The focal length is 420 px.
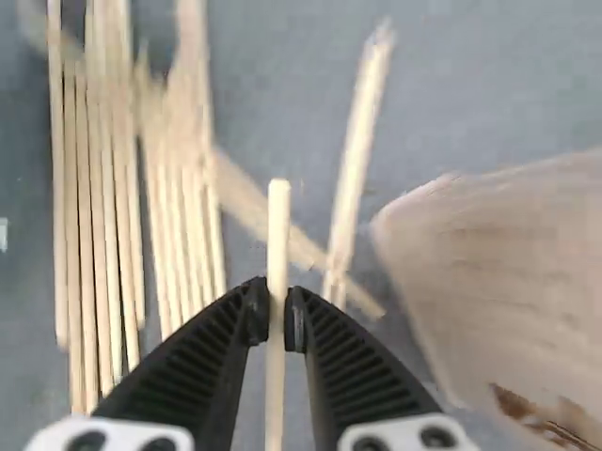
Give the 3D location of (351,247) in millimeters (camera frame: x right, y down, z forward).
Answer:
(25, 13, 261)

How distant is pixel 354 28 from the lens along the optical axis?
256mm

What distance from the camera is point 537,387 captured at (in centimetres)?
17.5

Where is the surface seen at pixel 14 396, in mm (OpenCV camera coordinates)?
(-152, 88, 217)

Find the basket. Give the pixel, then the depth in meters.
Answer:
(489, 282), 0.174 meters

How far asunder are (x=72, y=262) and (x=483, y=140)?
0.257 metres

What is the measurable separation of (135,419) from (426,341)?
0.221 meters

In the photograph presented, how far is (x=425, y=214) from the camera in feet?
0.718

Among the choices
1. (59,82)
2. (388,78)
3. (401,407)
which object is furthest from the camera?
(388,78)

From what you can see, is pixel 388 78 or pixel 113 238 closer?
pixel 113 238

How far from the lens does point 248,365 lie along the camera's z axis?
0.247 metres

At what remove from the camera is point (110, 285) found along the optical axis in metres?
0.224

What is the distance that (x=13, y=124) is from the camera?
214 mm

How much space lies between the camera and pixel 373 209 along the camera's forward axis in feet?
0.869

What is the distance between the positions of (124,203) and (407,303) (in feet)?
0.577

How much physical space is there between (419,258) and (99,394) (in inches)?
7.22

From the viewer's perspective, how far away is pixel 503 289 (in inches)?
6.60

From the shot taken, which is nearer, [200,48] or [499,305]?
[499,305]

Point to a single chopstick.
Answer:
[277, 235]
